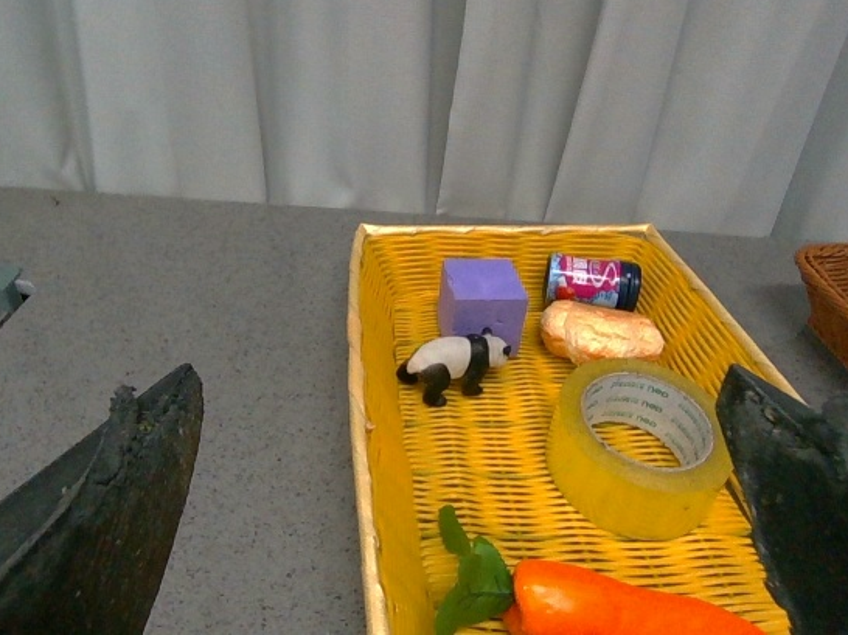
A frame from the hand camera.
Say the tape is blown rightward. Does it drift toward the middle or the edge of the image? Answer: the edge
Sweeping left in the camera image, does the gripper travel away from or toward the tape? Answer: away from
